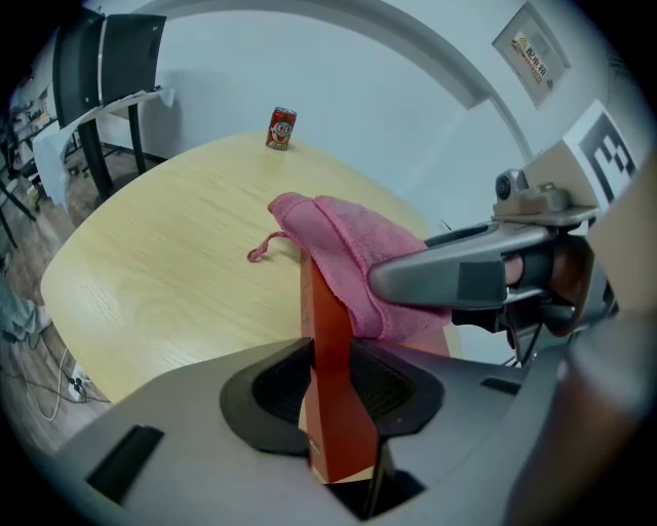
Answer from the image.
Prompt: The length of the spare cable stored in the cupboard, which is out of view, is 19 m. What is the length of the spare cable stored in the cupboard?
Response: The spare cable stored in the cupboard is 19 m long.

Prompt: So how far is the point at column 435, row 274 from the cloth at column 348, row 247?
Response: Approximately 5.3 cm.

Prompt: The point at column 353, row 163 is how far from the point at column 243, row 216?
Response: Looks like 92.3 cm.

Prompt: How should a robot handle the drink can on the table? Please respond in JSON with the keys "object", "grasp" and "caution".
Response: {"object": "drink can", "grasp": "Close the jaws around the sides of the can and keep it upright.", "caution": "Use gentle force to avoid denting the can, and assume that it may contain liquid."}

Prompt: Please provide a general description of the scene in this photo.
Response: A gripper in the foreground holds an orange-red, box-like object over a light wooden table, while a second gripper on the right holds a pink cloth against it. A red can stands near the far edge of the table. The background shows pale walls, a dark chair and part of a cluttered floor.

Prompt: Estimate the distance from the camera to the cloth at column 348, row 247.
Response: I'd say 9.9 cm.

